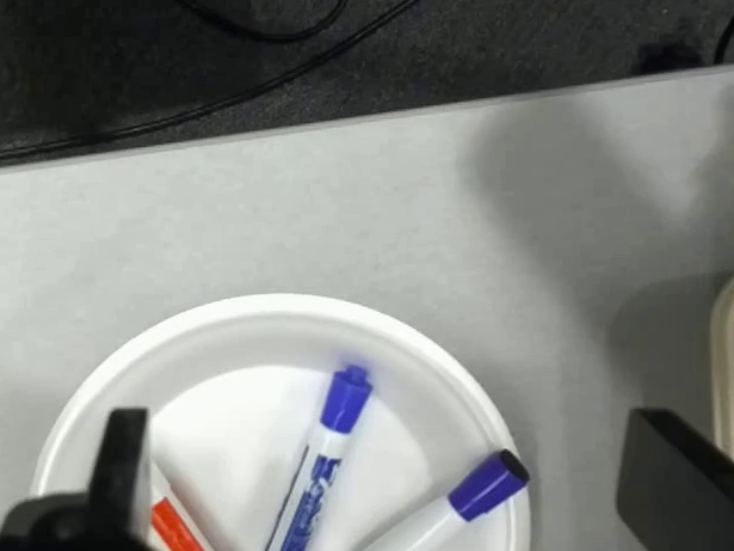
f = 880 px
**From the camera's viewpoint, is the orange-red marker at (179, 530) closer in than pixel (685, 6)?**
yes

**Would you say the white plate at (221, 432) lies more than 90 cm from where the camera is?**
no

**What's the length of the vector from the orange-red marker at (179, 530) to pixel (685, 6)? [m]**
around 1.017 m

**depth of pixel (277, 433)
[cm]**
around 40.0 cm

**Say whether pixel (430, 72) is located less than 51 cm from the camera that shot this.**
no

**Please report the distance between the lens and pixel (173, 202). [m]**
around 0.380 m

